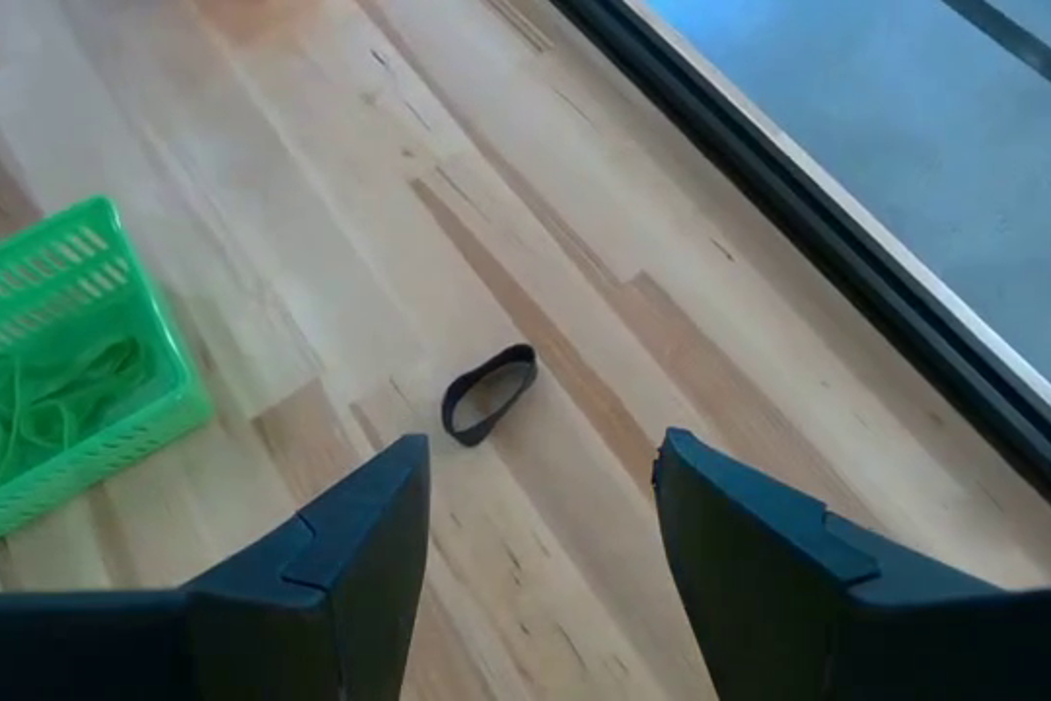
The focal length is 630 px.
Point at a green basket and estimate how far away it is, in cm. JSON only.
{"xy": [53, 289], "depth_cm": 30.8}
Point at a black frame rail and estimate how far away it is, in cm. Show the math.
Pixel: (1030, 431)
Edge pixels: (826, 273), (867, 230)
Apparent size = sqrt((867 - 826)^2 + (273 - 230)^2) = 59 px
Physical size: about 2.7 cm
Distance from the camera = focal length * physical size / apparent size = 630 * 2.7 / 59 = 28.8 cm
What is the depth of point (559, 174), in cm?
34.3
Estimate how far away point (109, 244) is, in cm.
30.6
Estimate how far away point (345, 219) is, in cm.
34.2
